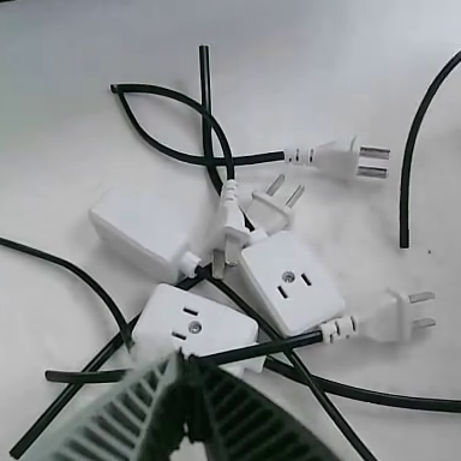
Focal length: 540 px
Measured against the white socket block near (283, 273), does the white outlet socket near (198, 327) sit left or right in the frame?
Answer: left
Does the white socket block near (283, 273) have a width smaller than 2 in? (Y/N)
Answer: Y
